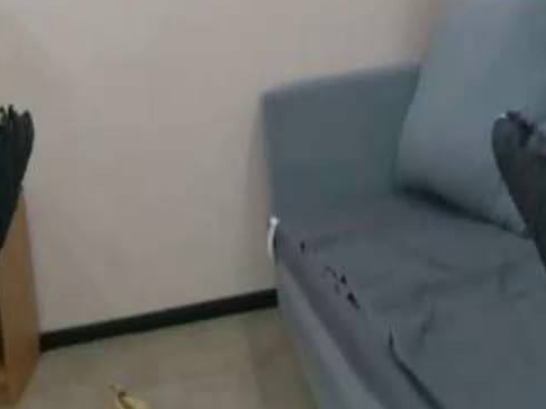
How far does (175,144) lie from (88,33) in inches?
16.17

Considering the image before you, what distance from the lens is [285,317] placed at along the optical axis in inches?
65.89

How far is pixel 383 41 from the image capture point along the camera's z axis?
1.935 m

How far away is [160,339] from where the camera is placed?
1.835 metres

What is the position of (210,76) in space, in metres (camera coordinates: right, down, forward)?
(-0.216, -0.329, 1.850)

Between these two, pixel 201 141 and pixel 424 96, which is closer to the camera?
pixel 424 96

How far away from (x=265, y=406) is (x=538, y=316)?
748 millimetres

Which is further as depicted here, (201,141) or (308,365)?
(201,141)

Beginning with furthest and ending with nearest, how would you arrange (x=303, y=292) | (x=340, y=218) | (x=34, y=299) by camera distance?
(x=34, y=299)
(x=340, y=218)
(x=303, y=292)

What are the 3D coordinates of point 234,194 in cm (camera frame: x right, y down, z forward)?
(-13.9, -2.7, 191.2)

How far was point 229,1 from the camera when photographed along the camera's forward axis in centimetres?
182.9

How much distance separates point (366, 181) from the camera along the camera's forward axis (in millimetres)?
1770

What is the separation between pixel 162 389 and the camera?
5.060 feet

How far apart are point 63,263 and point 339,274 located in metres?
1.128

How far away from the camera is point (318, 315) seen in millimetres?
1148

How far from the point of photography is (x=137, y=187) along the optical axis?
1.852 m

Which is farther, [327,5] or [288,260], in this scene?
[327,5]

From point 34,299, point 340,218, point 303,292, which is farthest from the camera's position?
point 34,299

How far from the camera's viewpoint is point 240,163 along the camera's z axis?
1.903 m

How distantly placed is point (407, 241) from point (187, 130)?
0.889m

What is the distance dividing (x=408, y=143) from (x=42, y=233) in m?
1.212

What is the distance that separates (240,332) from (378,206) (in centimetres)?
56.2

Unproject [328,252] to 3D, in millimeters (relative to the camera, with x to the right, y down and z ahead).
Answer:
(118, 76, 1232)
